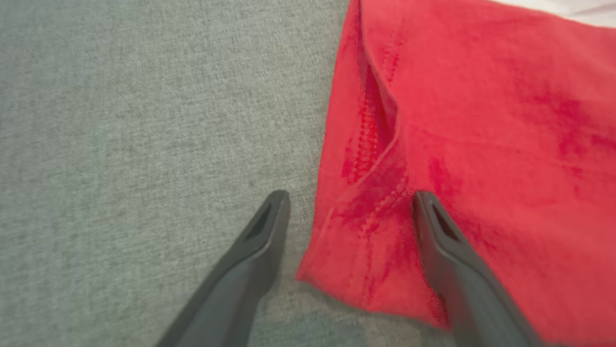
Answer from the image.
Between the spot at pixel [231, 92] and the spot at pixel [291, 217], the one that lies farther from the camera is the spot at pixel [231, 92].
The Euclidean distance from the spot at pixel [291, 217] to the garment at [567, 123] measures 10.2 cm.
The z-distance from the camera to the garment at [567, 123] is 10.1 cm.
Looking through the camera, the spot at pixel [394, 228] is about 9.3 cm away.
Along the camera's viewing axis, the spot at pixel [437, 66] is 11.9 cm out.
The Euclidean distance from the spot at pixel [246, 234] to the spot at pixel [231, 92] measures 6.2 cm.
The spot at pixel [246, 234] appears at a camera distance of 8.5 cm.
